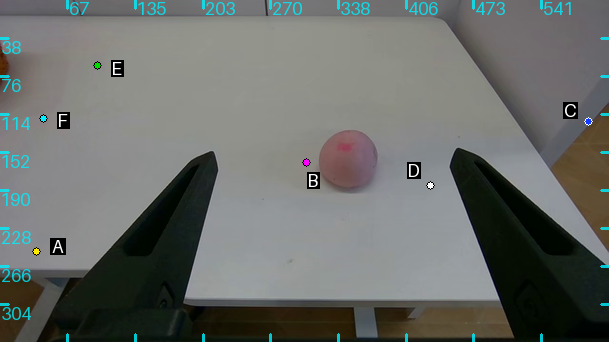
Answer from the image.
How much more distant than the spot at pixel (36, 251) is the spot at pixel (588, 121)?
Around 0.061 meters deeper.
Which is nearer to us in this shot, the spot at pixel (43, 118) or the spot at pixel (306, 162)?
The spot at pixel (306, 162), I think.
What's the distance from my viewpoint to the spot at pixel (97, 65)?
I'd say 0.477 meters.
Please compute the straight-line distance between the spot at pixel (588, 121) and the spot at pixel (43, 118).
About 0.633 meters.
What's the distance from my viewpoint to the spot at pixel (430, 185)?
The depth is 0.308 meters.
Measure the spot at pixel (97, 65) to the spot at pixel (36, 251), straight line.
About 0.335 meters apart.
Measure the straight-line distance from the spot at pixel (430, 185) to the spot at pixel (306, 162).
Around 0.129 meters.
